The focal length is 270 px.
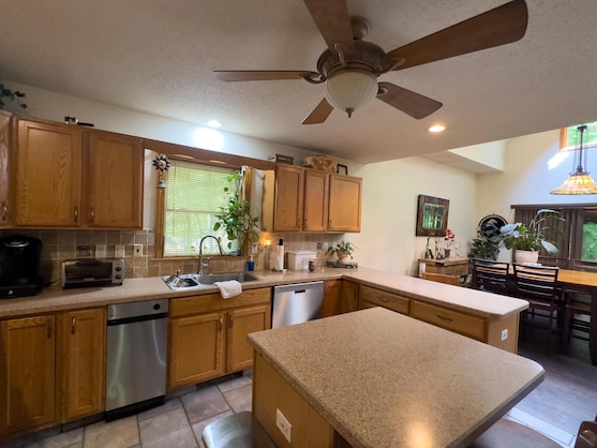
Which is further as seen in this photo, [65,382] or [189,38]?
[65,382]

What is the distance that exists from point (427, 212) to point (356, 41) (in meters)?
4.38

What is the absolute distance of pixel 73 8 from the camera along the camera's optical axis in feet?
4.38

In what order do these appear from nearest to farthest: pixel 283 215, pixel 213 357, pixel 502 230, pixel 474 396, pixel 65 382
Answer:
pixel 474 396 → pixel 65 382 → pixel 213 357 → pixel 283 215 → pixel 502 230

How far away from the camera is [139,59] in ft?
5.65

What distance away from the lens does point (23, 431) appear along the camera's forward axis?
5.63ft

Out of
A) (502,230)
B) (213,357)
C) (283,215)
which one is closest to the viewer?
(213,357)

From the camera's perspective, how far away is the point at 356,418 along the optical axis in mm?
761

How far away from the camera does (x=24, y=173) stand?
75.4 inches

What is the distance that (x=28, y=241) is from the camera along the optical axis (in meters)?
1.94

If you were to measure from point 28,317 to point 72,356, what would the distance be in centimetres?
36

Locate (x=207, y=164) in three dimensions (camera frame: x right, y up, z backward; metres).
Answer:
(-0.95, 0.62, -2.92)

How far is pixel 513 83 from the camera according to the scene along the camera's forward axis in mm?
1701

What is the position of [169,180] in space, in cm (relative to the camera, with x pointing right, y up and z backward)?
(-125, 42, -274)

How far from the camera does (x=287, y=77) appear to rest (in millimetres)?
1331

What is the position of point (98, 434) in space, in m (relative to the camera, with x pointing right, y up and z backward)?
(-1.35, -1.43, -1.86)

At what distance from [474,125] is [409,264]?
2.91 m

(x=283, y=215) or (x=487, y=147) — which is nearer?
(x=283, y=215)

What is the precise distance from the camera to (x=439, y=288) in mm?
2516

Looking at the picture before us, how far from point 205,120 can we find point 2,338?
2.14m

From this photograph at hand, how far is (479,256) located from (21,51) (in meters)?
7.00

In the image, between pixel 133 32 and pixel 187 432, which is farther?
pixel 187 432

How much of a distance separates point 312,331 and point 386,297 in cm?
149
